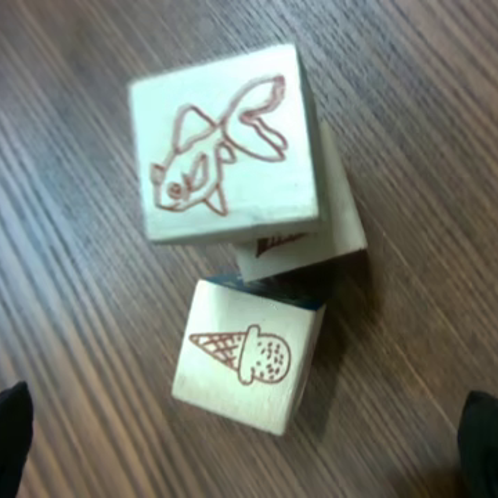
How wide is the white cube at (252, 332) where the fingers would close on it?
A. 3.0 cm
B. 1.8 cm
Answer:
A. 3.0 cm
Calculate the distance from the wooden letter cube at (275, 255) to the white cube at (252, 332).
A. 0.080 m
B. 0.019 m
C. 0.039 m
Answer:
B. 0.019 m
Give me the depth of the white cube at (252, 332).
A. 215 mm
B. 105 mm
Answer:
B. 105 mm
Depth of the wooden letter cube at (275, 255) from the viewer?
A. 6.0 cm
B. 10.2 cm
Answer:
B. 10.2 cm
